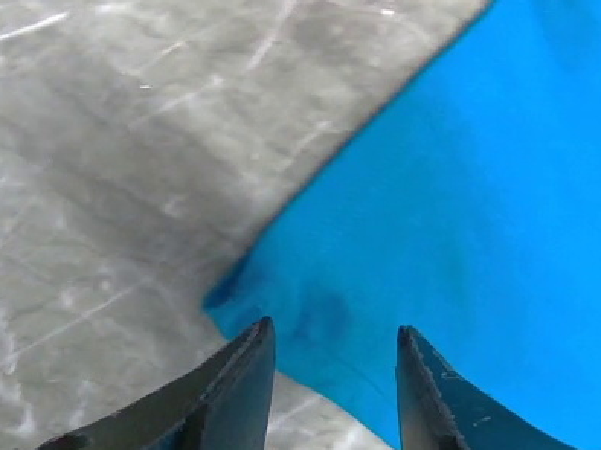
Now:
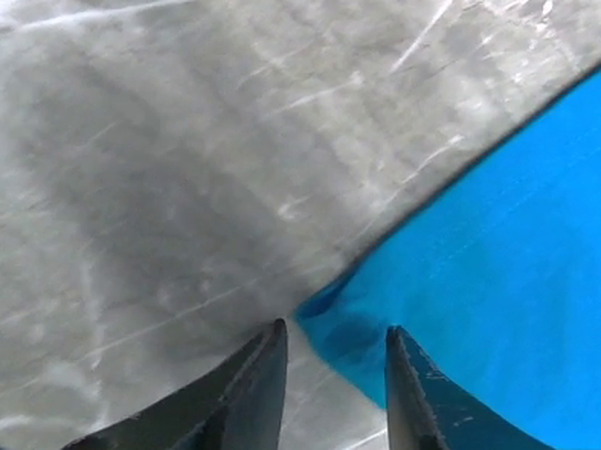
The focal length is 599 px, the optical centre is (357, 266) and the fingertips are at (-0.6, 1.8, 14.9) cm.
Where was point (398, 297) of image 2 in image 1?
[294, 277]
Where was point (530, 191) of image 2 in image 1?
[408, 162]
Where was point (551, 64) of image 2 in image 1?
[406, 46]
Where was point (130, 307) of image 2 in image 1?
[36, 313]
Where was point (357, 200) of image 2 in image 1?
[238, 191]
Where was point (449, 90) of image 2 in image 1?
[309, 80]
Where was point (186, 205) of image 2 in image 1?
[73, 213]
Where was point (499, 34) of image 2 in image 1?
[348, 24]
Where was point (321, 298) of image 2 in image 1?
[220, 286]
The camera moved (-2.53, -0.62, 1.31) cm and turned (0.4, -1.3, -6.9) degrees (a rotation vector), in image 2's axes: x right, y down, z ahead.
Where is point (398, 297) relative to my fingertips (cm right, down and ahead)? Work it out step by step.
Match in image 1: (294, 277)
Lens distortion: small
Without the rotation = (294, 277) rotated by (-0.4, 1.3, 6.9) degrees = (307, 274)
Shift in x = 307 - 398 = -91 px
Pixels from centre = 307 - 357 = -50 px
Depth = (focal length · move right - pixels from centre · move ahead) / shift = (599 · (-2.53) - (-50) · 1.31) / (-91) = (-1515.47 - (-65.5)) / (-91) = -1449.97 / (-91) = 15.9 cm
Right of the camera = (x - centre x) · depth / focal length = (398 - 357) · 15.9 / 599 = 1.1 cm
Down from the camera = (y - centre y) · depth / focal length = (297 - 266) · 15.9 / 599 = 0.8 cm
From the fingertips = (right, down, depth) - fingertips = (1.1, 0.8, 15.9) - (-0.6, 1.8, 14.9) = (1.7, -1.0, 1.0) cm
Would closing now pinch that exact spot? maybe
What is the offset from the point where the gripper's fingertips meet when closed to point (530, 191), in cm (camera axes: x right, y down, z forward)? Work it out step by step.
Match in image 1: (408, 162)
Lens distortion: small
Without the rotation = (408, 162) rotated by (-0.4, 1.3, 6.9) degrees = (434, 174)
Shift in x = 434 - 530 = -96 px
Pixels from centre = 434 - 357 = 77 px
Depth = (focal length · move right - pixels from centre · move ahead) / shift = (599 · (-2.53) - 77 · 1.31) / (-96) = (-1515.47 - 100.87) / (-96) = -1616.34 / (-96) = 16.8 cm
Right of the camera = (x - centre x) · depth / focal length = (530 - 357) · 16.8 / 599 = 4.9 cm
Down from the camera = (y - centre y) · depth / focal length = (191 - 266) · 16.8 / 599 = -2.1 cm
From the fingertips = (right, down, depth) - fingertips = (4.9, -2.1, 16.8) - (-0.6, 1.8, 14.9) = (5.5, -3.9, 1.9) cm
Would closing now pinch that exact spot? no
